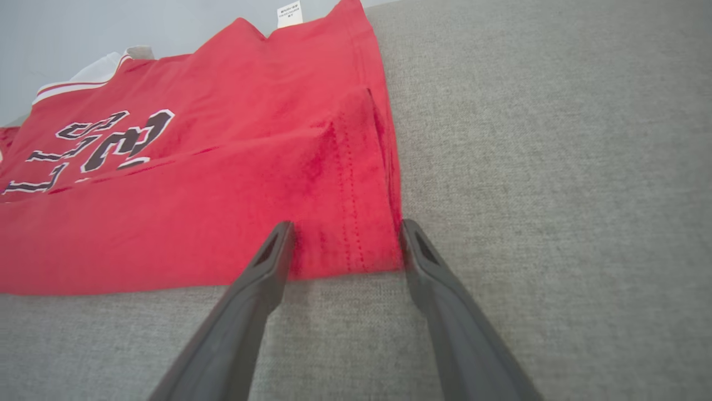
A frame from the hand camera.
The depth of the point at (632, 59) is 13.1 centimeters.
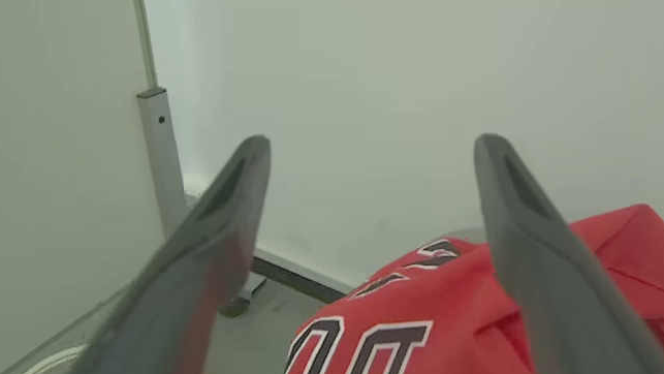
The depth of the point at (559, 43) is 51.9 centimeters.
